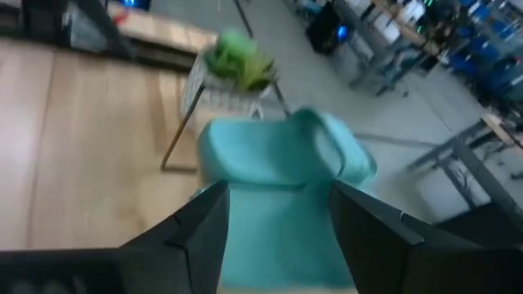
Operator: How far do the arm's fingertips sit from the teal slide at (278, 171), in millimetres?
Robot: 164
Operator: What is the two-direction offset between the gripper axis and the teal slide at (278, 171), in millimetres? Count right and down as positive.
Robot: 7, 65
